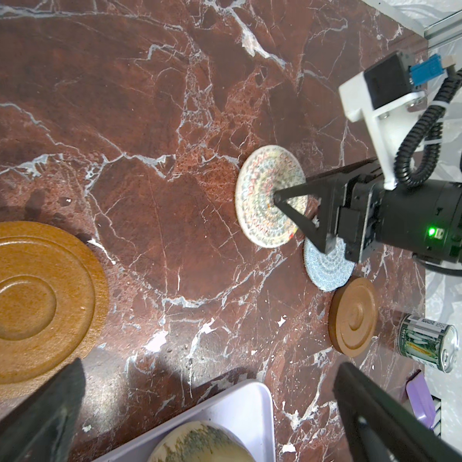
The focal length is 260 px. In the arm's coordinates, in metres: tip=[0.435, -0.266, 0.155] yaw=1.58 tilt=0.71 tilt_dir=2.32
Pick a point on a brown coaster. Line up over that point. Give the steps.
Brown coaster: pixel (4, 310)
Spot straight below the gripper: (117, 294)
Error right in the picture ≈ -0.073 m
Error up in the picture ≈ 0.001 m
Picture right, in the arm's axes = (cos(yaw), sin(yaw)) = (cos(1.58), sin(1.58)) = (-0.009, 1.000)
Picture up, in the arm's axes = (-sin(yaw), cos(yaw)) = (-1.000, -0.009)
Move = error right · picture right + error up · picture up = -0.073 · (-0.009, 1.000) + 0.001 · (-1.000, -0.009) = (0.000, -0.073) m
New position = tip + move = (0.435, -0.266) + (0.000, -0.073) = (0.435, -0.339) m
Length of the move = √(0.000² + (-0.073)²) = 0.073 m
Lined up already (within 0.02 m)? 0.073 ≥ 0.02, so no
